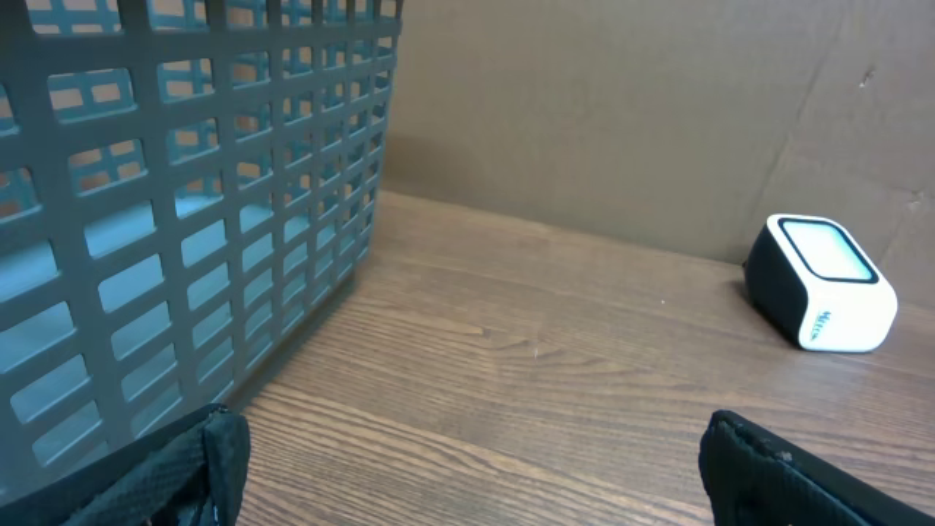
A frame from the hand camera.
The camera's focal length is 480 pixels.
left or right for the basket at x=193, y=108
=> left
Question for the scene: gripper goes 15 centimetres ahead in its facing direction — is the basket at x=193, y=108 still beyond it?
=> no
